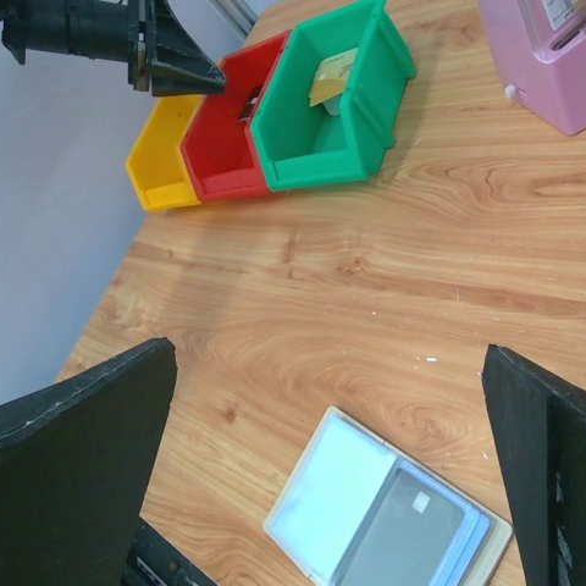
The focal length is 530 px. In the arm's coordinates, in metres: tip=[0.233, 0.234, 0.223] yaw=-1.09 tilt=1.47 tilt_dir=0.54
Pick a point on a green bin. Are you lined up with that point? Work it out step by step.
Green bin: at (297, 143)
Where the gripper would land if lowered vertically: (546, 490)
Error right in the image ≈ -0.176 m
Error up in the image ≈ 0.367 m
Image right, in the arm's axes = (cos(yaw), sin(yaw)) = (cos(-1.09), sin(-1.09)) = (0.462, -0.887)
Image up, in the arm's axes = (-sin(yaw), cos(yaw)) = (0.887, 0.462)
Move = error right × image right + error up × image up = -0.176 × (0.462, -0.887) + 0.367 × (0.887, 0.462) = (0.244, 0.326) m
New position = tip + move = (0.233, 0.234) + (0.244, 0.326) = (0.477, 0.560) m
Distance to move = √(0.244² + 0.326²) = 0.407 m
Lined up (within 0.02 m)? 0.407 ≥ 0.02, so no
